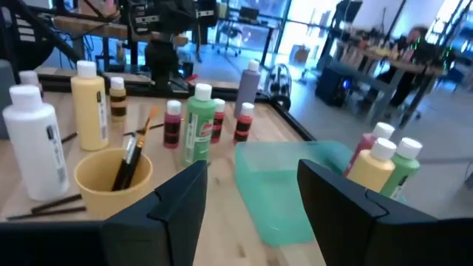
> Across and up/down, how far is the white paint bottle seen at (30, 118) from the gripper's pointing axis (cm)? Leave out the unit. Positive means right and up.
-25.2, -3.0
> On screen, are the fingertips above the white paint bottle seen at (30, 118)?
no
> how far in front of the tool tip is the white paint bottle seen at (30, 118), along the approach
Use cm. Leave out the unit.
17.1
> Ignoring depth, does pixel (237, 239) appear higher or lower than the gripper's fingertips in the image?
lower
